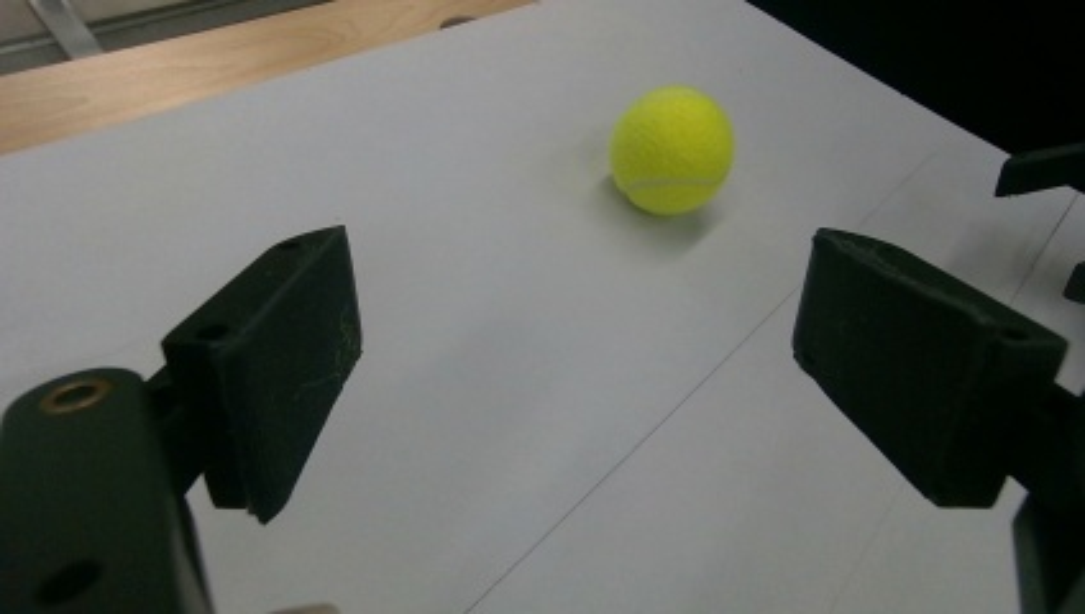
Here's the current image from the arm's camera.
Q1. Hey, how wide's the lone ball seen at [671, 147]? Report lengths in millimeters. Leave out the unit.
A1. 63

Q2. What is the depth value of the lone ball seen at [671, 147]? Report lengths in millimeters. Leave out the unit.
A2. 276

